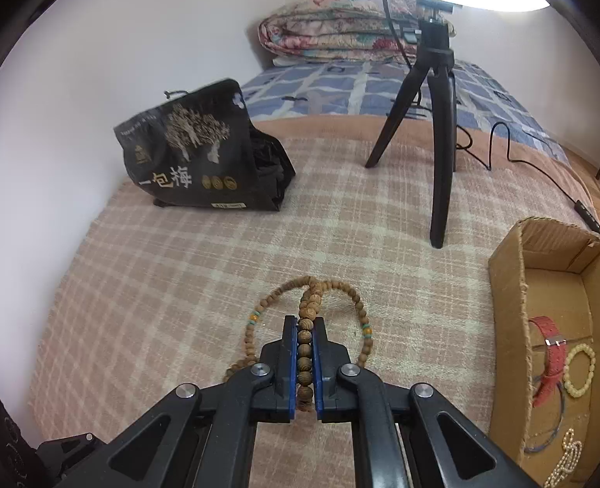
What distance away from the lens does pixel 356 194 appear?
253 millimetres

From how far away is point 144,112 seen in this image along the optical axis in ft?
0.66

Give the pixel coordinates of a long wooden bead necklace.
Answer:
[309, 301]

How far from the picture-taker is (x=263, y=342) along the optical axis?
0.18 meters

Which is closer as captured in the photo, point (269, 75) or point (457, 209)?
point (457, 209)

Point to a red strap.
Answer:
(551, 352)

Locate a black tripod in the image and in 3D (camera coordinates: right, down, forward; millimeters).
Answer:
(440, 145), at (115, -83, 162)

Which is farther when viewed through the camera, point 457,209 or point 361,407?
point 457,209

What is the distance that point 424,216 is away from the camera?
222 mm

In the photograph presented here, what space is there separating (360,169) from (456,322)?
203 mm

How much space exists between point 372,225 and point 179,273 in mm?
208

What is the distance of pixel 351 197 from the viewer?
0.826 feet

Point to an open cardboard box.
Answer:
(508,285)

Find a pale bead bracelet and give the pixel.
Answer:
[580, 369]

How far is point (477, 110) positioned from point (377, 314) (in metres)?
0.56

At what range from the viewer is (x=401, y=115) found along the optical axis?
0.20 meters

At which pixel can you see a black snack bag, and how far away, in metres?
(192, 168), 0.249 metres

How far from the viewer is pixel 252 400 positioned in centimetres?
6.2

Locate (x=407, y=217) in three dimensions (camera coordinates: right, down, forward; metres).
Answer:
(0.108, -0.028, 0.224)

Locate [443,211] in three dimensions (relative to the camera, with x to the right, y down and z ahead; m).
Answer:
(0.130, -0.031, 0.189)

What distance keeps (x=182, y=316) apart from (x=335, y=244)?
0.538 feet

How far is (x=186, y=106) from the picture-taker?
7.21 inches

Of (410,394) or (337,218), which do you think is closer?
(410,394)
